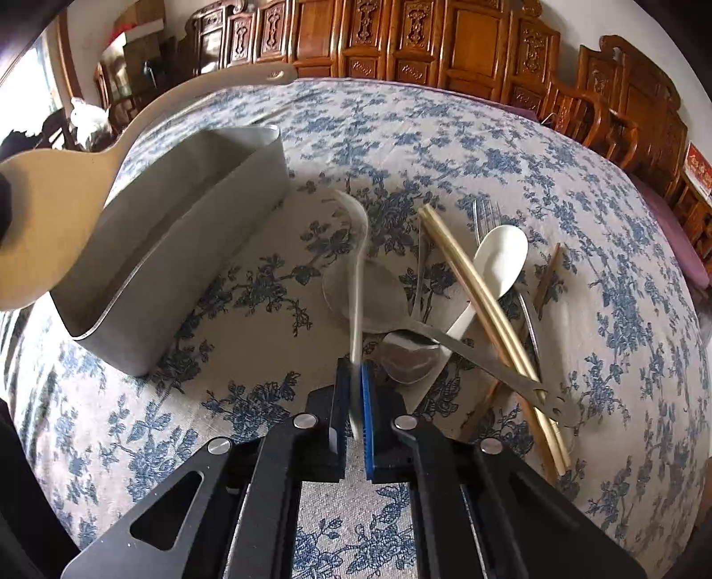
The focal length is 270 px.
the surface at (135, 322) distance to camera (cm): 10.9
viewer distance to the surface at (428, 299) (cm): 15.7
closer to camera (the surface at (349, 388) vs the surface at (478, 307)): surface at (349, 388)
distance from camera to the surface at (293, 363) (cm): 13.8
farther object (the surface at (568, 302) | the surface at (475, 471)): surface at (568, 302)
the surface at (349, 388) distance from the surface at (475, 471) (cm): 5.6
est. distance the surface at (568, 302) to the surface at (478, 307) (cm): 8.4
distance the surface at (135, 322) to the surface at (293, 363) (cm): 9.0
